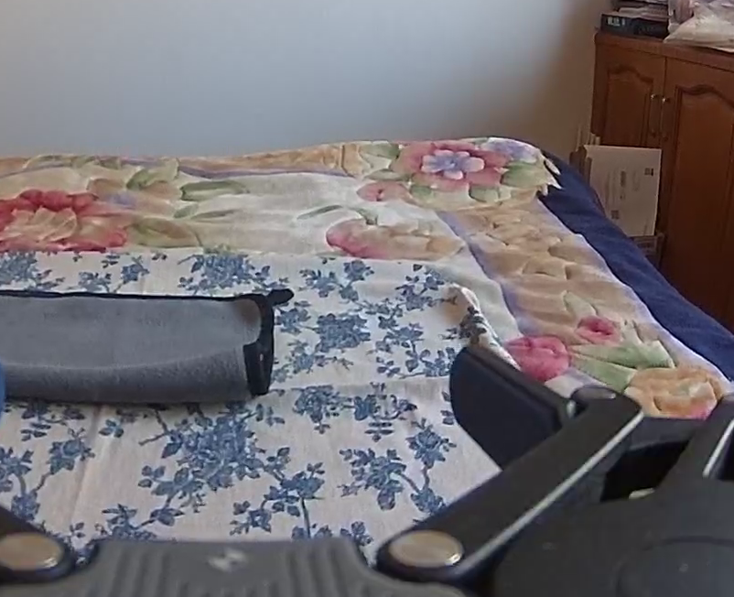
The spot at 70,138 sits 6 feet from the camera.
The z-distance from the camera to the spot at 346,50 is 6 feet.
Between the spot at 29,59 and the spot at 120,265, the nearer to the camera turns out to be the spot at 120,265.
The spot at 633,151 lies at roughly 5 feet from the camera.
